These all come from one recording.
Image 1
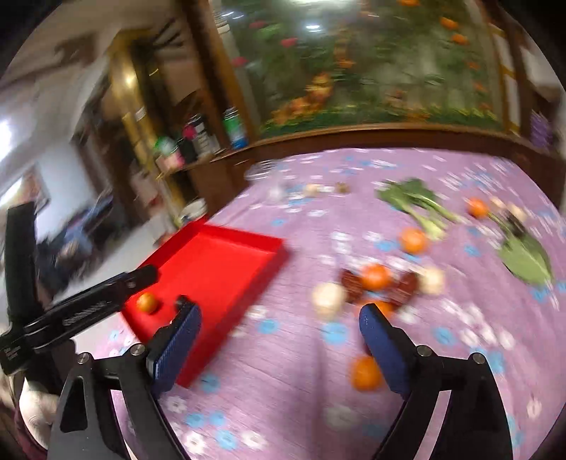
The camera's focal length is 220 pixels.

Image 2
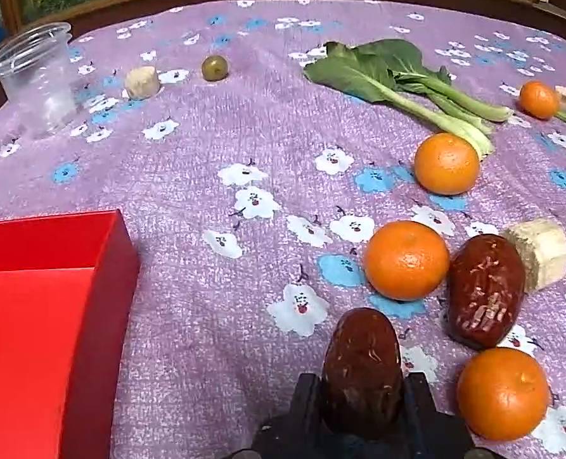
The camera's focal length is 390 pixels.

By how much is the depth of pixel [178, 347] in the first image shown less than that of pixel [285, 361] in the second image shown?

5.8 centimetres

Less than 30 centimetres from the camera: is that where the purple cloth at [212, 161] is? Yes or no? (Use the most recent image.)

yes

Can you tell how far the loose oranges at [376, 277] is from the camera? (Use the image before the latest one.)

around 22.1 centimetres

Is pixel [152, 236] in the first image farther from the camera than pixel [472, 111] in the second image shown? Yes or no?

yes

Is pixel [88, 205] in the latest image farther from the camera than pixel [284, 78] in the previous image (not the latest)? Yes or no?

no

